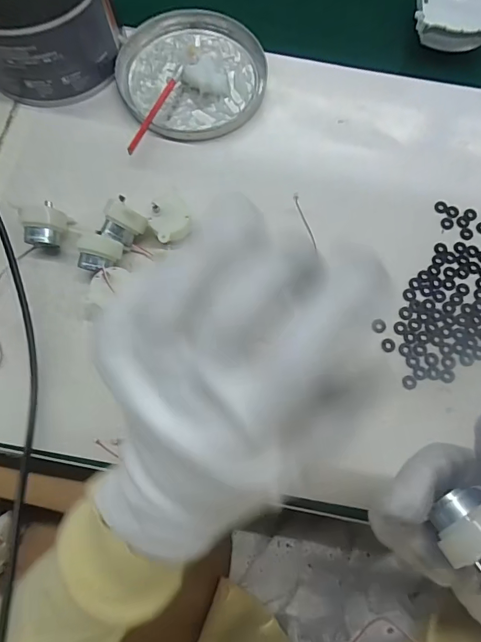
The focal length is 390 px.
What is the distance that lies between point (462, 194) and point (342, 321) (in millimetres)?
158

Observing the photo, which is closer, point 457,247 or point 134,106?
point 457,247

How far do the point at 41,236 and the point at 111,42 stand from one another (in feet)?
0.60

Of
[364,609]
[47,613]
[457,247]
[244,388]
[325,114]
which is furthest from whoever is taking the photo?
[325,114]

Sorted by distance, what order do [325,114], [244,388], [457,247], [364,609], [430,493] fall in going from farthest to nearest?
1. [325,114]
2. [457,247]
3. [364,609]
4. [430,493]
5. [244,388]

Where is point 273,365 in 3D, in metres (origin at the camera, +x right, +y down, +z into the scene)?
(0.012, 0.017, 0.138)

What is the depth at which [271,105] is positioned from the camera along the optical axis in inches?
14.46

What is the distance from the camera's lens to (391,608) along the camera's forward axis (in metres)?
0.26

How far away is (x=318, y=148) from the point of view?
0.35 meters

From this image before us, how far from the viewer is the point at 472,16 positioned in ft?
1.19

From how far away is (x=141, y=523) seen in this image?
0.17 metres

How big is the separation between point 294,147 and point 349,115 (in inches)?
2.54

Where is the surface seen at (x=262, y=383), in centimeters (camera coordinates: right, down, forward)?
(0.9, 2.3, 13.7)

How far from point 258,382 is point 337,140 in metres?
0.29

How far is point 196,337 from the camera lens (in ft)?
0.45

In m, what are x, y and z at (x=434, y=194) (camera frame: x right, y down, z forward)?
(0.166, -0.105, 0.334)

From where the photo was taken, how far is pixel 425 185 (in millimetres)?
337

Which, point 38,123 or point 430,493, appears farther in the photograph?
point 38,123

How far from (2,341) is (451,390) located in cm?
33.3

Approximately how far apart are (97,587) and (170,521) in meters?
0.05

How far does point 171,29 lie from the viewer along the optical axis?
39.4 cm

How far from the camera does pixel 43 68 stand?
340mm
